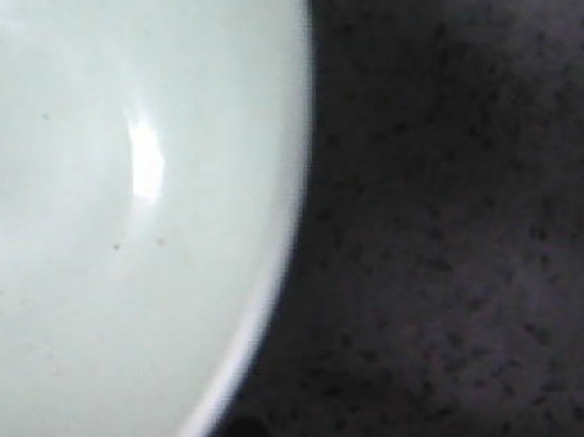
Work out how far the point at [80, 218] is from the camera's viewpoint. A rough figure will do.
Roughly 14 cm.
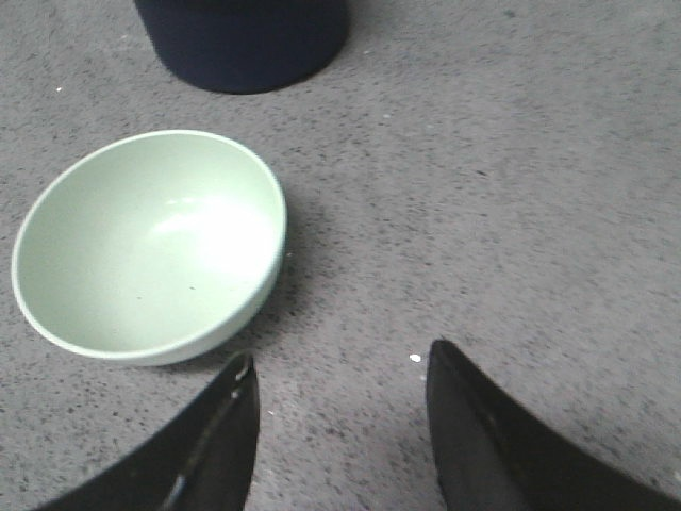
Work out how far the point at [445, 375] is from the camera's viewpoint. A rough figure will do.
Roughly 10 cm.
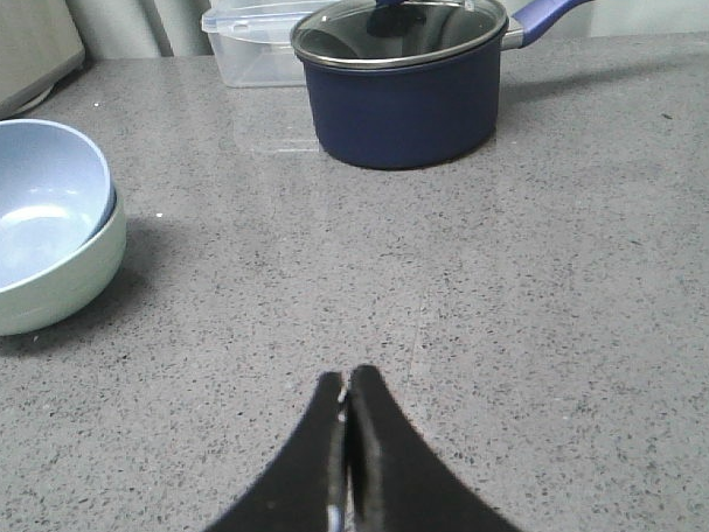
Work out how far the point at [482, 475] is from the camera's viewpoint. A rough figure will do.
Roughly 25 cm.
